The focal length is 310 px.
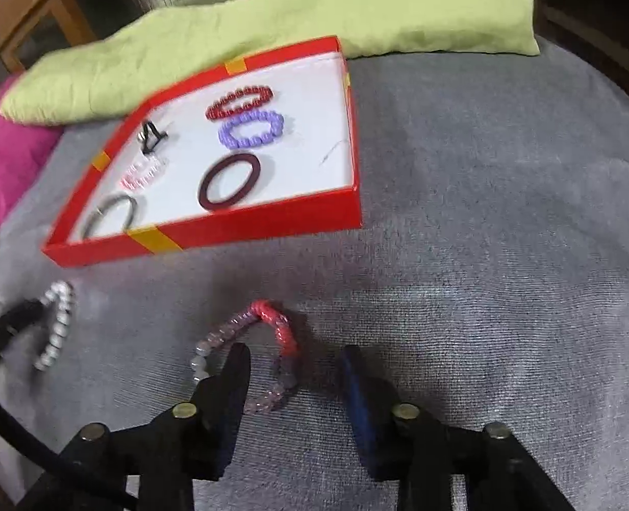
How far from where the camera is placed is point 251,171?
201mm

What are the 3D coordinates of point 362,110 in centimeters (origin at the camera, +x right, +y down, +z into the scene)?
(4.1, -11.9, 23.7)

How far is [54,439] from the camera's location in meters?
0.126

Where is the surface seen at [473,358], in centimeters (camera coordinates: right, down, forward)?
(6.8, 4.2, 11.5)

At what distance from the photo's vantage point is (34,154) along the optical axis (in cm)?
39.4

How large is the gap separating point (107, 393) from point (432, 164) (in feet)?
0.794

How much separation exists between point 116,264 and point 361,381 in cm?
19.5

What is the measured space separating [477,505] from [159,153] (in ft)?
1.088

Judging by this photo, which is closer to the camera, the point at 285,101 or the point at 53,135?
the point at 285,101

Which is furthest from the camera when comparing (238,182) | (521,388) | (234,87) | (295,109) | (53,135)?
(53,135)

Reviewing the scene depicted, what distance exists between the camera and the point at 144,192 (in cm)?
23.5

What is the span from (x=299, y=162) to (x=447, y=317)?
0.448ft

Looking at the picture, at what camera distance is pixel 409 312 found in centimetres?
13.3

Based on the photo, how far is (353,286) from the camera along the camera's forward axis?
147 millimetres

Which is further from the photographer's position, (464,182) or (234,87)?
(234,87)

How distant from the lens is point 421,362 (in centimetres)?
11.9

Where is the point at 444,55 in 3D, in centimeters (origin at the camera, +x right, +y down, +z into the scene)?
(15.6, -23.5, 29.1)

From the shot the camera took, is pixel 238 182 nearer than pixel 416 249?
No

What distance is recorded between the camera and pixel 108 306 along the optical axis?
176 millimetres

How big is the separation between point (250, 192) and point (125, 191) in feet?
0.467

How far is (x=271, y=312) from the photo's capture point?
0.467ft

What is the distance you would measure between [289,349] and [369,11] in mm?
371

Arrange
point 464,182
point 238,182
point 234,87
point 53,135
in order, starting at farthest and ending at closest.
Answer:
point 53,135 > point 234,87 > point 238,182 > point 464,182
